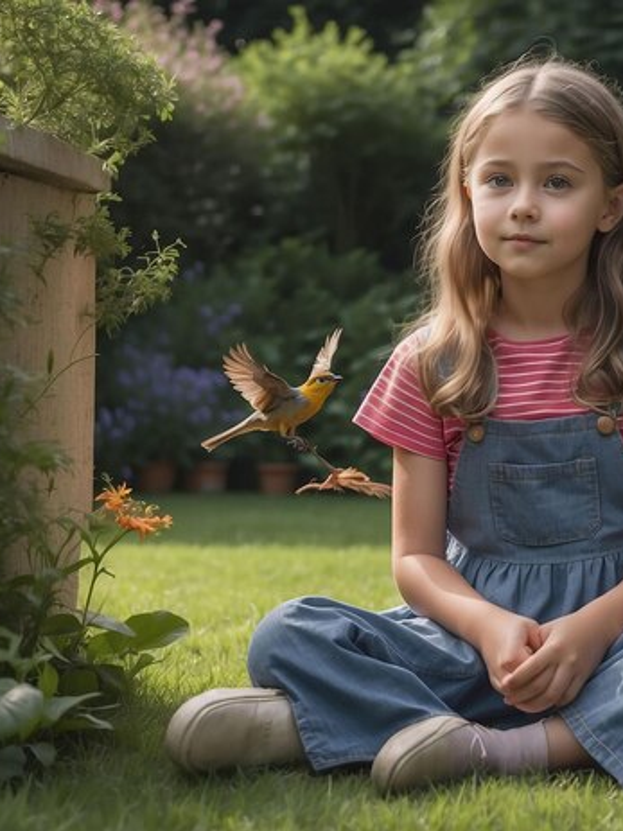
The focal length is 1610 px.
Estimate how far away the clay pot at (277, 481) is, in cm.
813.3
